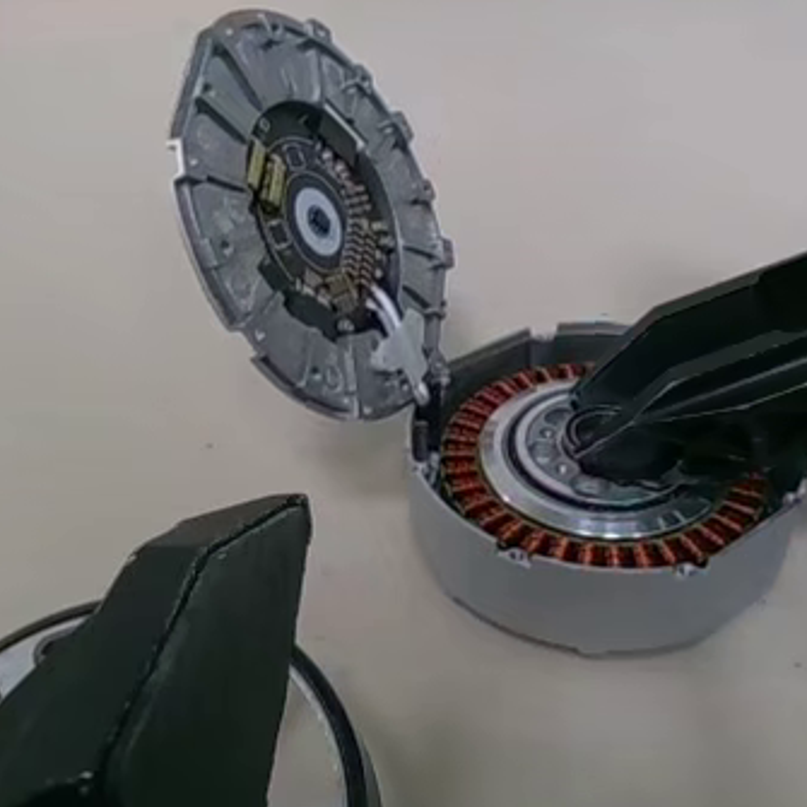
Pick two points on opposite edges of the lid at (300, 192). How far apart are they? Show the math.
True size ≈ 8.5 cm
Edges: (233, 12), (385, 416)
Size in pixels = √((385 - 233)² + (416 - 12)²) = 432 px
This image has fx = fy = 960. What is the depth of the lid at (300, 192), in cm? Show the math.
Depth = focal length × true size / size in pixels = 960 × 8.5 / 432 = 18.9 cm
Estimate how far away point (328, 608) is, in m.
0.192
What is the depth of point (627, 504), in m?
0.195
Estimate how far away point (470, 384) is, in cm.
22.6
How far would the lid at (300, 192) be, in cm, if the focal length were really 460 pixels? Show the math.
Depth = focal length × true size / size in pixels = 460 × 8.5 / 432 = 9.1 cm
